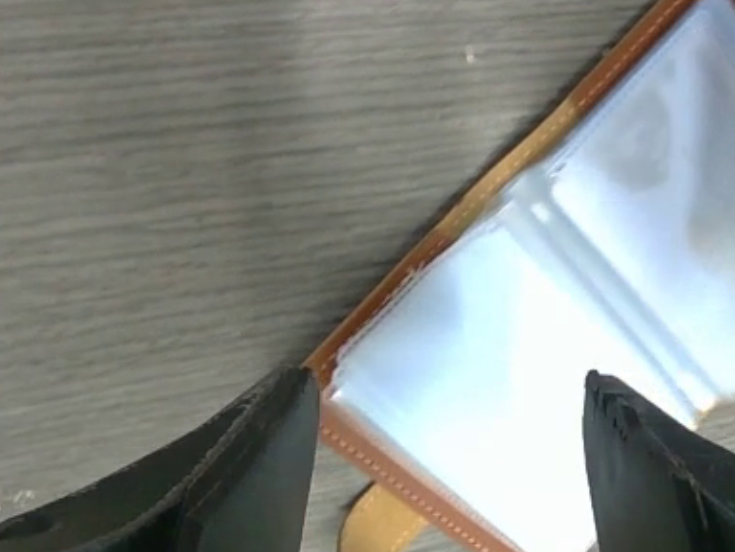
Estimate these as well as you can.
Let me know the depth of the spot at (228, 485). Tell me briefly.

9.4 centimetres, roughly.

Let me know the depth of the spot at (379, 186). Tell me briefly.

17.6 centimetres, roughly.

Let me know the depth of the spot at (184, 221). Tell me briefly.

17.1 centimetres, roughly.

Let me know the depth of the spot at (27, 303). Tell me briefly.

17.1 centimetres, roughly.

